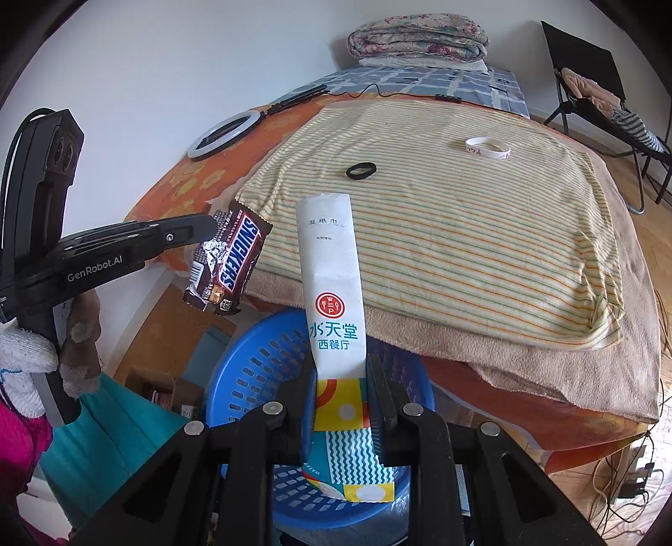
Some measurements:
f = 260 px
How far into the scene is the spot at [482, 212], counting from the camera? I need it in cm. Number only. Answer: 24.3
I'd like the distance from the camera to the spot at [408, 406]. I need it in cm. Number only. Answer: 7.8
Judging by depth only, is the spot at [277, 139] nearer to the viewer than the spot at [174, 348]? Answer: Yes.
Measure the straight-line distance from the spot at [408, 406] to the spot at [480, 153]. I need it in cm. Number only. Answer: 36.8
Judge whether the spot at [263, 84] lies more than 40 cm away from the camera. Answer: Yes.
